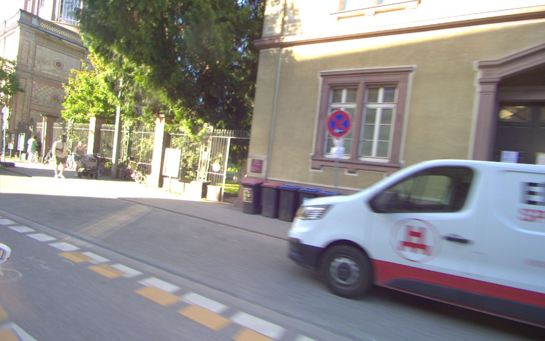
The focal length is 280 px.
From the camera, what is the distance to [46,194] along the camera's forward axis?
904 cm

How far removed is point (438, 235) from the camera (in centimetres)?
330

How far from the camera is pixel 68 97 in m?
20.2

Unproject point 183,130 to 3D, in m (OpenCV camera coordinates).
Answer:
(-3.83, -1.95, 11.88)

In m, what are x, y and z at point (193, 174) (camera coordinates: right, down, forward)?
(-3.47, -0.14, 12.10)

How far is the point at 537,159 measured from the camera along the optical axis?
23.2 feet

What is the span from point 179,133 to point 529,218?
12.5 m

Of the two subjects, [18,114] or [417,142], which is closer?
[417,142]

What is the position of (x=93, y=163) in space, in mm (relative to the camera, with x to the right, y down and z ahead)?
(-8503, -644, 13193)

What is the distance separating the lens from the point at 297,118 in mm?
9348

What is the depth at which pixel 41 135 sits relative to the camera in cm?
2263

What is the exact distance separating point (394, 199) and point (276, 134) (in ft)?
21.5

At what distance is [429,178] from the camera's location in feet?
11.1

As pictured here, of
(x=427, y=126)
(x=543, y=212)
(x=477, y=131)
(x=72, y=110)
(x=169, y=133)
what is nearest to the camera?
(x=543, y=212)

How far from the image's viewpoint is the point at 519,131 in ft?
24.2

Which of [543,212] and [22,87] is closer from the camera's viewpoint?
[543,212]

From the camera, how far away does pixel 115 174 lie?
1406cm

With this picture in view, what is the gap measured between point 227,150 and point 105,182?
6.03 metres

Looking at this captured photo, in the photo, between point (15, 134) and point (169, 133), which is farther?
point (15, 134)

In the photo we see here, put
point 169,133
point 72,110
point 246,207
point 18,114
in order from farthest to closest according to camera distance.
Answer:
1. point 18,114
2. point 72,110
3. point 169,133
4. point 246,207

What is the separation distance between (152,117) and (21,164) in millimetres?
10932

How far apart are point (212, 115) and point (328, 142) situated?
17.2 feet

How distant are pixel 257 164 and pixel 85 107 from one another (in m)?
16.6
